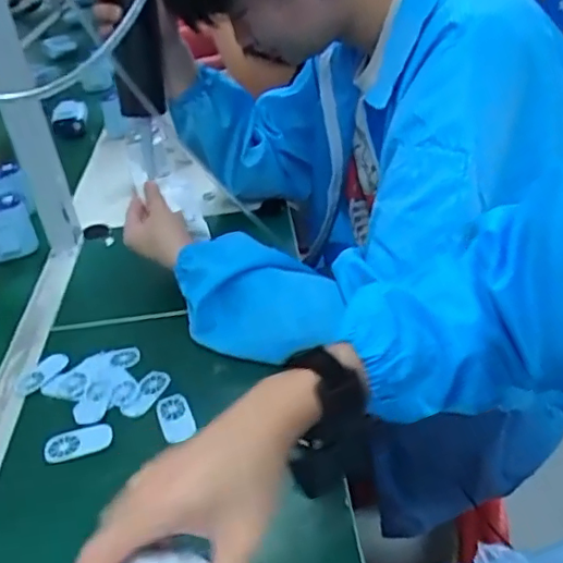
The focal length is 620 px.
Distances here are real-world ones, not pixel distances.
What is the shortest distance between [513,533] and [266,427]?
582 mm

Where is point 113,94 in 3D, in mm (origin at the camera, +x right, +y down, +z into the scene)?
(-342, -381, 1255)

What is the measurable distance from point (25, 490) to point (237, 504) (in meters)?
0.258

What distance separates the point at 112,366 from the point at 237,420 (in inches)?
11.44

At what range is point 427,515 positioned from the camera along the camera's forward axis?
32.86 inches

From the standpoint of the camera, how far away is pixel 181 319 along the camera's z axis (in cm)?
71.6

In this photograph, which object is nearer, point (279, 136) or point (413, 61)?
point (413, 61)

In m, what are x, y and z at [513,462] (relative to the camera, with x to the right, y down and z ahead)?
(0.293, 0.228, 0.795)

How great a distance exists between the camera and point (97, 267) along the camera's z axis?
0.851m

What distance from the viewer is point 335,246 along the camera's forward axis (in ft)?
3.472

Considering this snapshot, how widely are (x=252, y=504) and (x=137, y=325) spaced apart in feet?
1.240

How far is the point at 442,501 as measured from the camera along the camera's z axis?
0.825m

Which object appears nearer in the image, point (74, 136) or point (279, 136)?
point (279, 136)

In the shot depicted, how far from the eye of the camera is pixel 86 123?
4.379ft

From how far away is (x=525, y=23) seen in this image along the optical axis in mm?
560

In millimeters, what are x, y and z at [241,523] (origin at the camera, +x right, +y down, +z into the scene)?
(-24, 144, 375)

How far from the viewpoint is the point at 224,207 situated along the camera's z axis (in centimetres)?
92.1

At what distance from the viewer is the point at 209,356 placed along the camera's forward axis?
0.650m

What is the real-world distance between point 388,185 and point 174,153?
2.000 feet

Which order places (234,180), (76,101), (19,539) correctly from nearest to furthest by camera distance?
(19,539) → (234,180) → (76,101)

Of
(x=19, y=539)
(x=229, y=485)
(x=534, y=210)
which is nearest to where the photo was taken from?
(x=229, y=485)

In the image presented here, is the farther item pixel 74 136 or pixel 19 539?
pixel 74 136

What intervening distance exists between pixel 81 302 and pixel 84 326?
69mm
